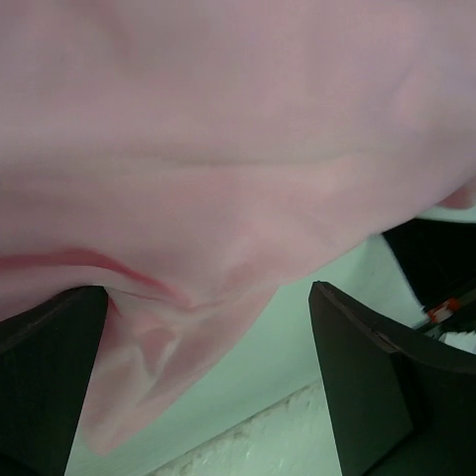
1. Would you say the pink cloth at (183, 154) is less than 9 cm from the gripper's fingertips?
Yes.
